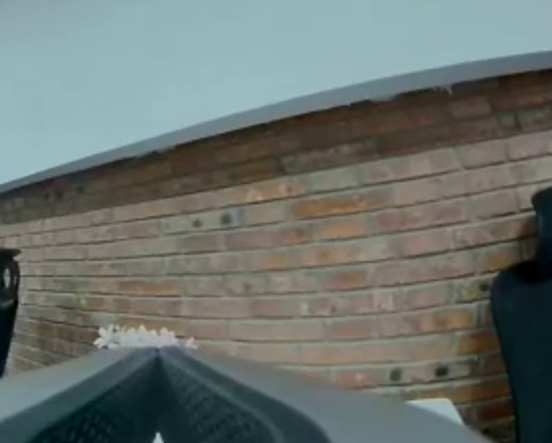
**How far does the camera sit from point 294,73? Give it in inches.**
About 26.4 in from the camera.

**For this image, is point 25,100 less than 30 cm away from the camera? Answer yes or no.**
No.

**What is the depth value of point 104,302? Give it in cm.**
Around 86.4 cm.

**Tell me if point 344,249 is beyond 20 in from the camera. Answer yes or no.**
Yes.

